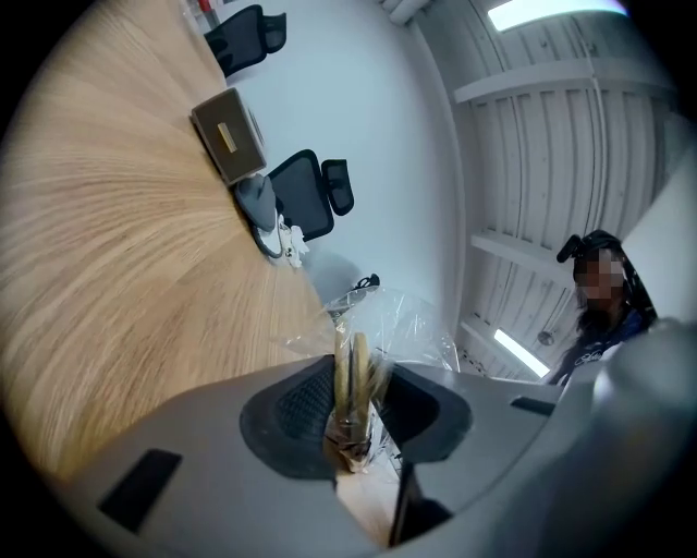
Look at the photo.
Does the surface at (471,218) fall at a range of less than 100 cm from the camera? Nope
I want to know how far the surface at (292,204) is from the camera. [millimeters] Around 832 mm
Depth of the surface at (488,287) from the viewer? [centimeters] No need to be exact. Around 224 cm
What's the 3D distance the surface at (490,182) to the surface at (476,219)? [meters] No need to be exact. Around 0.51 m
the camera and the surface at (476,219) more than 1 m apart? Yep
